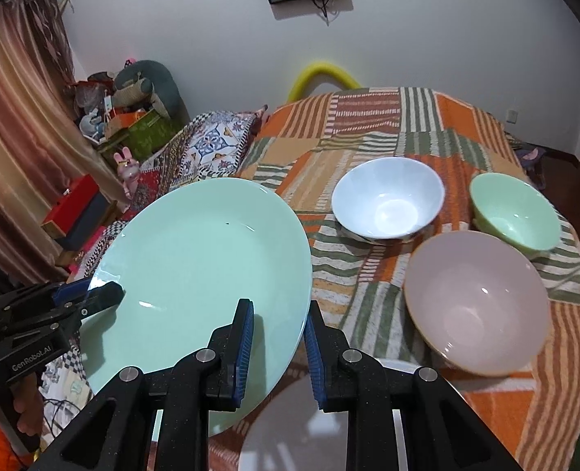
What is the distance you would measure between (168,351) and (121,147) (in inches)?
61.19

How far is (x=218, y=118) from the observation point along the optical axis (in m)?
0.752

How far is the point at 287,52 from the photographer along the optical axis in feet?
3.711

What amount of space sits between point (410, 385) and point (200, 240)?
154mm

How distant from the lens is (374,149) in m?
0.470

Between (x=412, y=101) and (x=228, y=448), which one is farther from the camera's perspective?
(x=412, y=101)

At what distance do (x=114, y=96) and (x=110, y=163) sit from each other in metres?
0.476

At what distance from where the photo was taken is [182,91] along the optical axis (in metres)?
1.362

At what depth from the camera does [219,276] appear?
151 millimetres

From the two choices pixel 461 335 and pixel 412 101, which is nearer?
pixel 461 335

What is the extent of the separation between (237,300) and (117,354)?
0.097 metres

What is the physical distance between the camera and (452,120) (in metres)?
0.470

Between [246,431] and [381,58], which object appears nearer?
[246,431]

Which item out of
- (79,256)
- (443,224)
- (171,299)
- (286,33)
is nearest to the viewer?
(171,299)

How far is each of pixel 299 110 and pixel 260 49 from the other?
0.822 metres

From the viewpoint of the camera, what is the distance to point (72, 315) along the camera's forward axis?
0.115 m

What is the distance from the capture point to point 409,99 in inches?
21.50

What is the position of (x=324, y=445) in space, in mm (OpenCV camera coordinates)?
(32, 175, 156)

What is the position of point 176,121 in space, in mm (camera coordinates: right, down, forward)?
(-726, -761, 1417)

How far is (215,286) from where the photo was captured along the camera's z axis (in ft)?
0.484

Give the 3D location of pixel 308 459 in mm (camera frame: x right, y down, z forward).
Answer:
(20, 187, 149)

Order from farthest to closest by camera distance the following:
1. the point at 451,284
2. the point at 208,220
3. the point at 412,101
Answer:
the point at 412,101, the point at 451,284, the point at 208,220

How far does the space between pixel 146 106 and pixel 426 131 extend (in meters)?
1.567
